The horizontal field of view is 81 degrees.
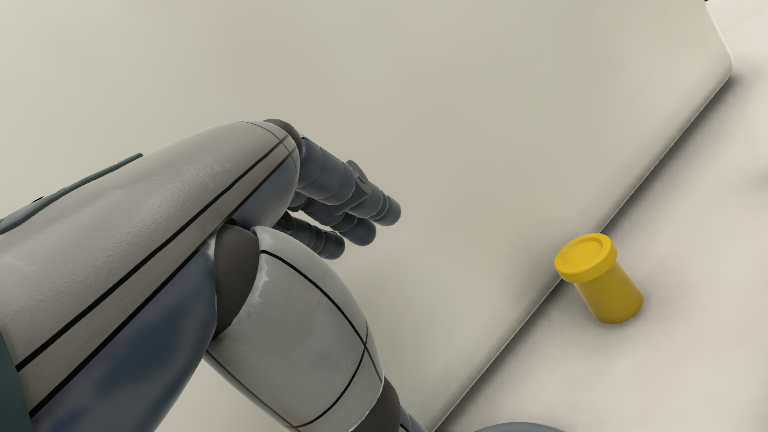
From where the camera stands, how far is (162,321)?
63 millimetres

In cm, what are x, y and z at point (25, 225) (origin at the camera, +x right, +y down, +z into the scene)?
(-5.2, 0.1, 6.5)

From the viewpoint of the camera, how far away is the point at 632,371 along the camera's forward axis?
0.256 metres

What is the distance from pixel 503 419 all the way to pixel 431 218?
138mm

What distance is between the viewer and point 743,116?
0.378 metres

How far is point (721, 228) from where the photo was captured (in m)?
0.297

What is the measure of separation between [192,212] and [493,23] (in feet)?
1.002

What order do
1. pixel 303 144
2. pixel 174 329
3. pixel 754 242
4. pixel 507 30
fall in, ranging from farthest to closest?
pixel 507 30 > pixel 754 242 > pixel 303 144 > pixel 174 329

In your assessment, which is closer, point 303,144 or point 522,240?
point 303,144

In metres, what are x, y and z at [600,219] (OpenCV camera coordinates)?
(0.176, 0.003, 0.364)

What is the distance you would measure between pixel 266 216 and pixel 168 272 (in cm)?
3.4

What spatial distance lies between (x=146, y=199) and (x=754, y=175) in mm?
387

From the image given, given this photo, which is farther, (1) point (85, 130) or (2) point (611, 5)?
(2) point (611, 5)

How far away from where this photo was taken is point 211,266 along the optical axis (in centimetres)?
7.5

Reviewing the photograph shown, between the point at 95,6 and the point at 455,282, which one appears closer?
the point at 95,6

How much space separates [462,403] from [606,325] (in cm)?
11.4

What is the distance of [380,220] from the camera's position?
196 millimetres

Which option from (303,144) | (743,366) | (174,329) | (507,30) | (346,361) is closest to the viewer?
(174,329)

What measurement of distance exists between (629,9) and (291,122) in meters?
0.305

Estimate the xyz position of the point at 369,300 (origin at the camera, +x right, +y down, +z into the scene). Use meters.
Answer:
(-0.009, 0.055, 0.289)

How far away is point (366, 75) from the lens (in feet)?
0.944

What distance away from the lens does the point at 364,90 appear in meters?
0.287

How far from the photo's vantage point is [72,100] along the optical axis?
228mm
